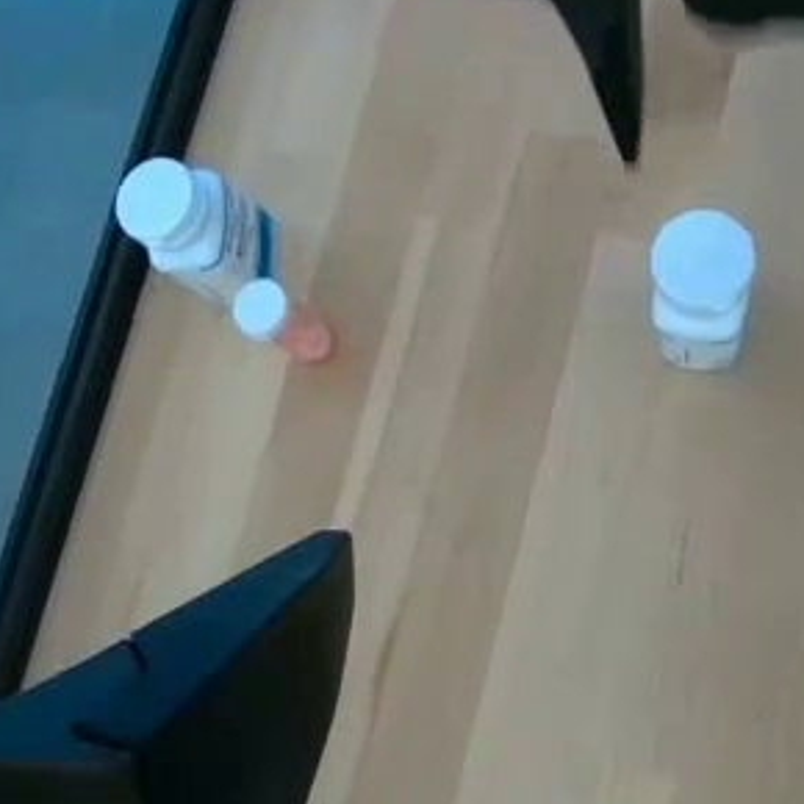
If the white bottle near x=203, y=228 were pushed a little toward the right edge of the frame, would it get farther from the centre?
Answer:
No.
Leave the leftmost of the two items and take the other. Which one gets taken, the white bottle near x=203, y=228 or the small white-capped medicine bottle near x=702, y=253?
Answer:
The small white-capped medicine bottle.
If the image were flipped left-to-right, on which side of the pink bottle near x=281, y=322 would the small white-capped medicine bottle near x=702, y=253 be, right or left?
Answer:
Left.
